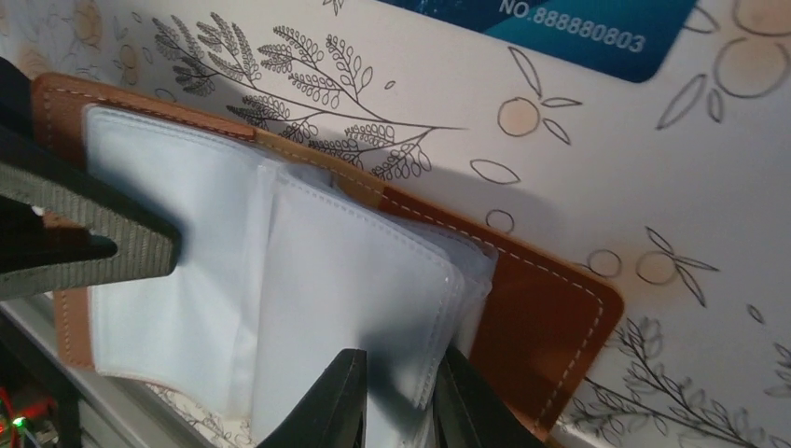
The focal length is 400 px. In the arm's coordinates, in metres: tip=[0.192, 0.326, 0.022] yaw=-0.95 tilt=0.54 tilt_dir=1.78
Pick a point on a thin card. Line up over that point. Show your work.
Thin card: at (614, 36)
Where the gripper would land: (405, 370)
Offset right in the image ≈ 0.036 m
Offset up in the image ≈ 0.071 m
Image right, in the arm's axes = (cos(yaw), sin(yaw)) = (cos(-0.95), sin(-0.95)) = (0.582, -0.813)
Image up, in the arm's axes = (-sin(yaw), cos(yaw)) = (0.813, 0.582)
Move = offset right × image right + offset up × image up = 0.036 × (0.582, -0.813) + 0.071 × (0.813, 0.582) = (0.079, 0.012) m
Target = tip + move = (0.192, 0.326) + (0.079, 0.012) = (0.271, 0.338) m
Length of the move = √(0.079² + 0.012²) = 0.080 m
Lined up already (within 0.02 m)? 0.080 ≥ 0.02, so no
